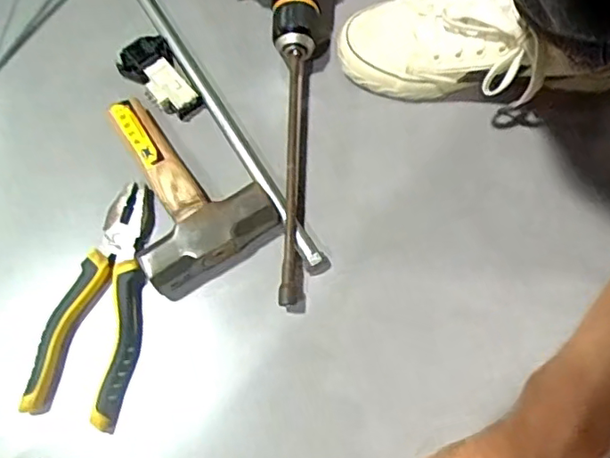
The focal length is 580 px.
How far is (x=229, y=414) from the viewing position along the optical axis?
43.9 cm

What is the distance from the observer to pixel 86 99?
524mm

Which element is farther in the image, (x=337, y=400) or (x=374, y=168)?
(x=374, y=168)

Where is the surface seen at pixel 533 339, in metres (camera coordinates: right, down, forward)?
(0.177, 0.086, 0.450)

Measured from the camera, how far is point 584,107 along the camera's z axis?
530 mm

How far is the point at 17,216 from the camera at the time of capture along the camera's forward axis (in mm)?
488

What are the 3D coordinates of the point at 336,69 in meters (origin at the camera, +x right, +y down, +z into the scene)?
(0.029, -0.148, 0.538)

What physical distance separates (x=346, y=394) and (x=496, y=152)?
25.1 cm

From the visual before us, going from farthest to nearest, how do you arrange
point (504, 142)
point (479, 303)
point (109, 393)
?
point (504, 142) → point (479, 303) → point (109, 393)

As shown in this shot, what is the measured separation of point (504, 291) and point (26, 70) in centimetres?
47.1

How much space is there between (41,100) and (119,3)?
11.6 centimetres

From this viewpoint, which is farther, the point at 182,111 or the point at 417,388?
the point at 182,111

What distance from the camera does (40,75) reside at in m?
0.536

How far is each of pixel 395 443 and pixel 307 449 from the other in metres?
0.066

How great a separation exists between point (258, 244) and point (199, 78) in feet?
0.533

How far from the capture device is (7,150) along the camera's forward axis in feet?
1.668

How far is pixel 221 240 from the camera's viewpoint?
1.476 feet

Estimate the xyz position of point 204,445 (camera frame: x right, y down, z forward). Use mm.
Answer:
(-76, 163, 436)

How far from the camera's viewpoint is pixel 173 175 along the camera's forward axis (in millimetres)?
474

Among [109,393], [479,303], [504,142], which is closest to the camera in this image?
[109,393]

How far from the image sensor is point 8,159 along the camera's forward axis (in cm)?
50.7

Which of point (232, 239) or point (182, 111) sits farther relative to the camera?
point (182, 111)

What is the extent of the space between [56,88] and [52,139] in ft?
0.159
